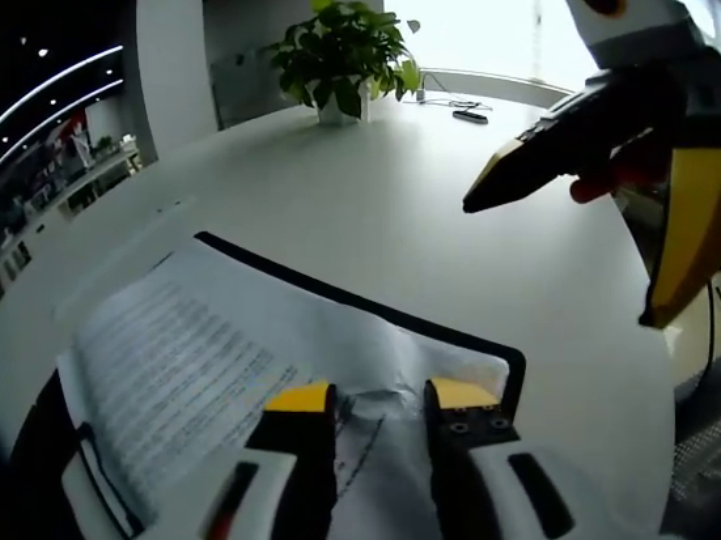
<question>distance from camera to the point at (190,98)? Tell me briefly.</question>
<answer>I'd estimate 1889 mm.</answer>
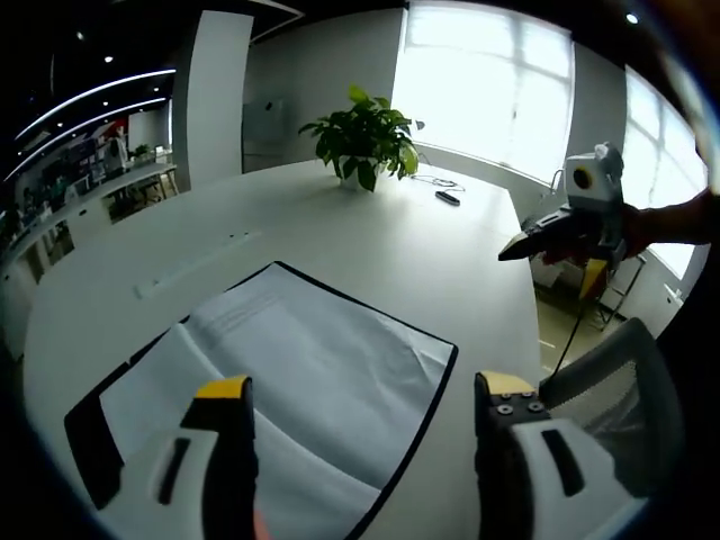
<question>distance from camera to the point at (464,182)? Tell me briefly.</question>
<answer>I'd estimate 1271 mm.</answer>
